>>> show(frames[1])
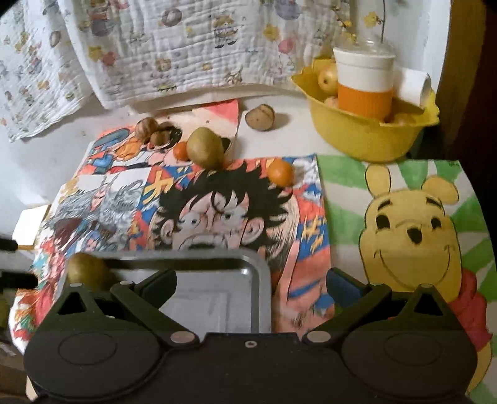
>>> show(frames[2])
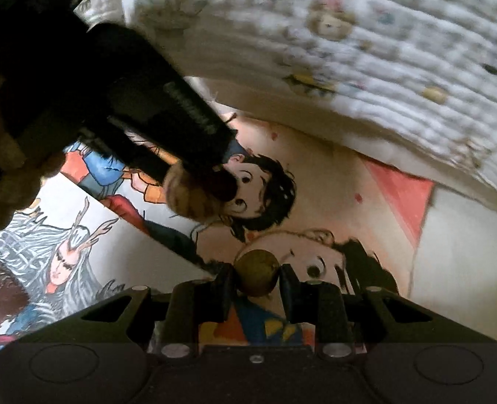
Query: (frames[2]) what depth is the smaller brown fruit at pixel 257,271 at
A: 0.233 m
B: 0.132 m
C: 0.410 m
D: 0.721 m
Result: B
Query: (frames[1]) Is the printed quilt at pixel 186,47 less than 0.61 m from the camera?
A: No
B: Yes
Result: B
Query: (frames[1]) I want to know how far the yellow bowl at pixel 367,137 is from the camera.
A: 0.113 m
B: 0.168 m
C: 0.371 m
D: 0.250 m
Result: D
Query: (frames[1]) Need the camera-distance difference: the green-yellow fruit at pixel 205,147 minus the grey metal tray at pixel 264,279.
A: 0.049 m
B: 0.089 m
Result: B
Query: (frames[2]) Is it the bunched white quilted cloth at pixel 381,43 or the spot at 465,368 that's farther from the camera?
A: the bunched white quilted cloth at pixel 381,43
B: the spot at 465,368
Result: A
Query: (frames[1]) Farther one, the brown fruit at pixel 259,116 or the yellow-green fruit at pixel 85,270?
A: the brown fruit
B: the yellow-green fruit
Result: A
